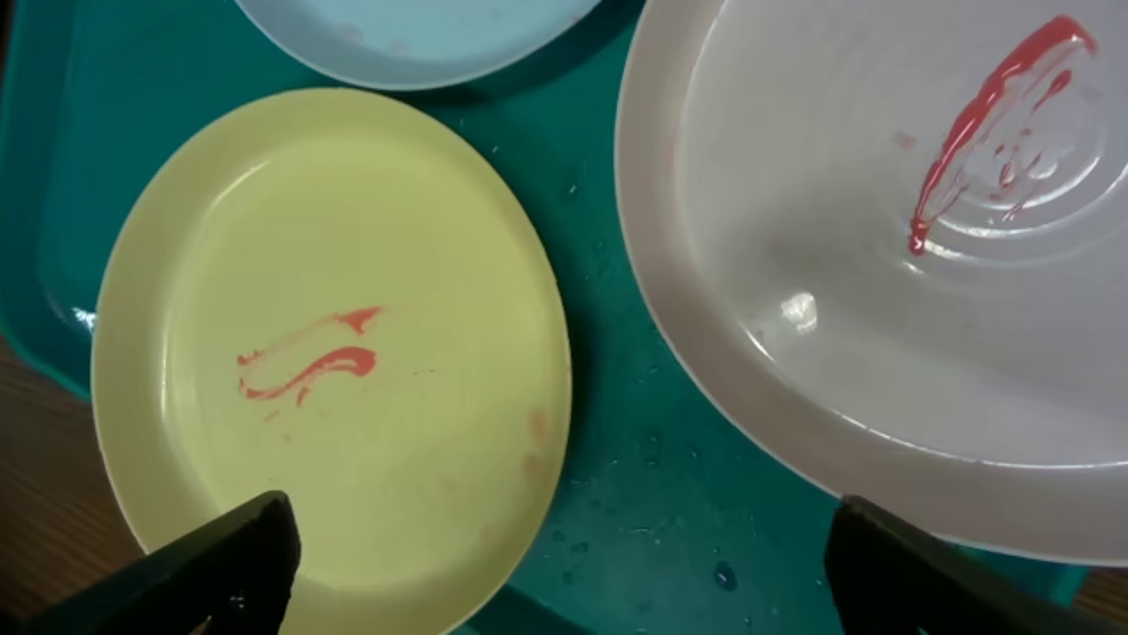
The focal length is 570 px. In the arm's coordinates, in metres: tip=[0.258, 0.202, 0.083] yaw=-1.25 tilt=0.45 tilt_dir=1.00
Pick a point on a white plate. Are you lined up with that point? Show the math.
White plate: pixel (919, 373)
Where the gripper would land: (643, 405)
Gap right in the picture ≈ 0.073 m
Gap up in the picture ≈ 0.017 m
Picture right, in the arm's axes = (cos(yaw), sin(yaw)) = (cos(-1.25), sin(-1.25)) = (0.315, -0.949)
Picture up, in the arm's axes = (-sin(yaw), cos(yaw)) = (0.949, 0.315)
Move = gap right · picture right + gap up · picture up = 0.073 · (0.315, -0.949) + 0.017 · (0.949, 0.315) = (0.039, -0.064) m
Goal = tip + move = (0.258, 0.202) + (0.039, -0.064) = (0.297, 0.138) m
Length of the move = √(0.039² + (-0.064)²) = 0.075 m
Lined up (within 0.02 m)? 0.075 ≥ 0.02, so no
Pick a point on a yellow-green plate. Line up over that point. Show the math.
Yellow-green plate: pixel (330, 337)
Where the gripper would land: (643, 405)
Gap right in the picture ≈ -0.111 m
Gap up in the picture ≈ 0.018 m
Picture right, in the arm's axes = (cos(yaw), sin(yaw)) = (cos(-1.25), sin(-1.25)) = (0.315, -0.949)
Picture up, in the arm's axes = (-sin(yaw), cos(yaw)) = (0.949, 0.315)
Move = gap right · picture right + gap up · picture up = -0.111 · (0.315, -0.949) + 0.018 · (0.949, 0.315) = (-0.018, 0.111) m
Goal = tip + move = (0.258, 0.202) + (-0.018, 0.111) = (0.240, 0.313) m
Length of the move = √((-0.018)² + 0.111²) = 0.112 m
Lined up before the move (within 0.02 m)? 0.112 ≥ 0.02, so no
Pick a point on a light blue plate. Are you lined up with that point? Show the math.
Light blue plate: pixel (390, 44)
Where the gripper would land: (643, 405)
Gap right in the picture ≈ -0.085 m
Gap up in the picture ≈ 0.117 m
Picture right, in the arm's axes = (cos(yaw), sin(yaw)) = (cos(-1.25), sin(-1.25)) = (0.315, -0.949)
Picture up, in the arm's axes = (-sin(yaw), cos(yaw)) = (0.949, 0.315)
Move = gap right · picture right + gap up · picture up = -0.085 · (0.315, -0.949) + 0.117 · (0.949, 0.315) = (0.084, 0.118) m
Goal = tip + move = (0.258, 0.202) + (0.084, 0.118) = (0.342, 0.320) m
Length of the move = √(0.084² + 0.118²) = 0.145 m
Lined up (within 0.02 m)? 0.145 ≥ 0.02, so no
